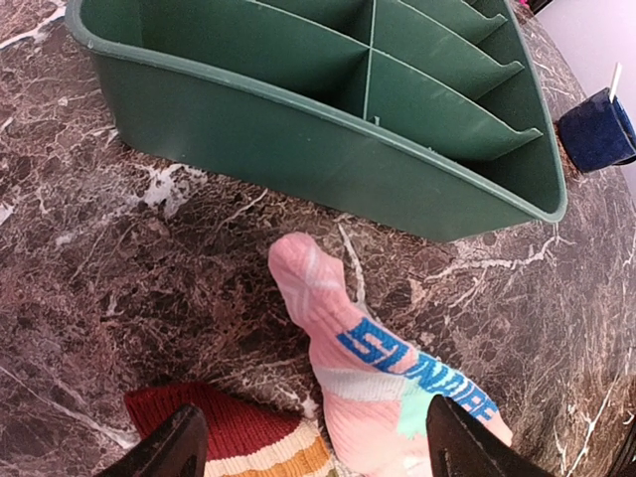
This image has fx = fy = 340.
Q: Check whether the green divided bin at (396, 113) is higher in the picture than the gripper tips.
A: Yes.
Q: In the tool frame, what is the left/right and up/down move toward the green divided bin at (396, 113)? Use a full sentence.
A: The sideways and vertical offset from the gripper's axis to the green divided bin at (396, 113) is 4.4 cm to the right and 7.9 cm up.
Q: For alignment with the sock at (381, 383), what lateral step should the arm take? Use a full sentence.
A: The left/right displacement of the sock at (381, 383) relative to the tool tip is 2.2 cm to the right.
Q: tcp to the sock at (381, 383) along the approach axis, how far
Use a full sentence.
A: Along where the gripper points, the separation between its tips and the sock at (381, 383) is 1.8 cm.
